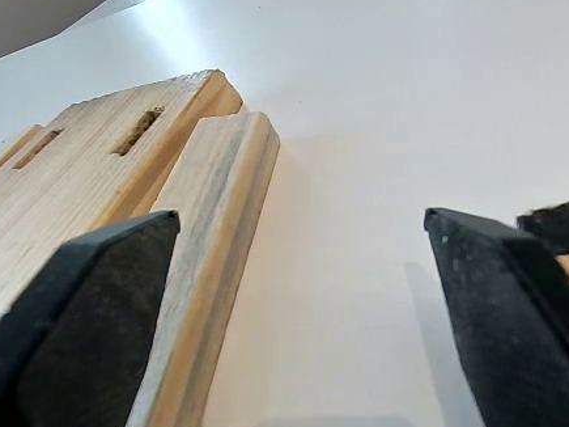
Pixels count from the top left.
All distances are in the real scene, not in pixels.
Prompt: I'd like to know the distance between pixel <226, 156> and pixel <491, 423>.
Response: ~12.4 centimeters

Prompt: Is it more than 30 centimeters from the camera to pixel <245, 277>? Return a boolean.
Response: false

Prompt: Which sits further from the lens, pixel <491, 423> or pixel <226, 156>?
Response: Pixel <226, 156>.

